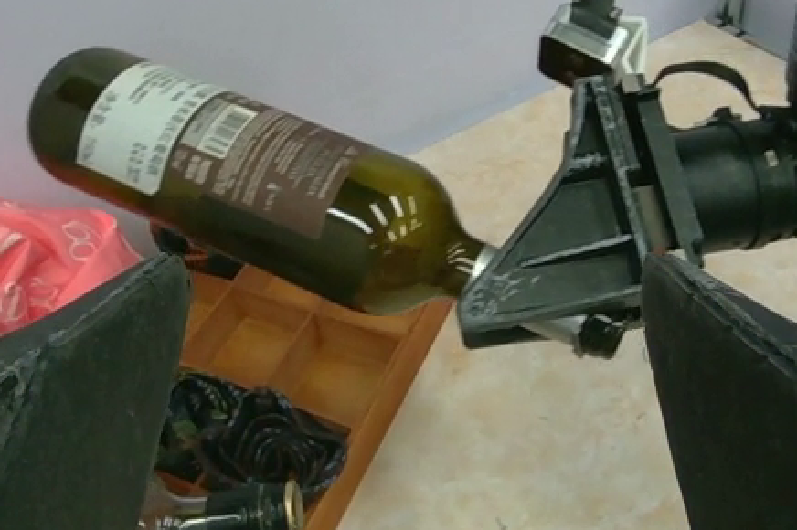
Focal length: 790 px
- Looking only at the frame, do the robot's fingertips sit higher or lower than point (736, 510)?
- Higher
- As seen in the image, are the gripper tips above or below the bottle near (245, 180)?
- Below
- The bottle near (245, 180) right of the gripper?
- No
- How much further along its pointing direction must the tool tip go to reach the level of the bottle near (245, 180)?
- 13.6 cm
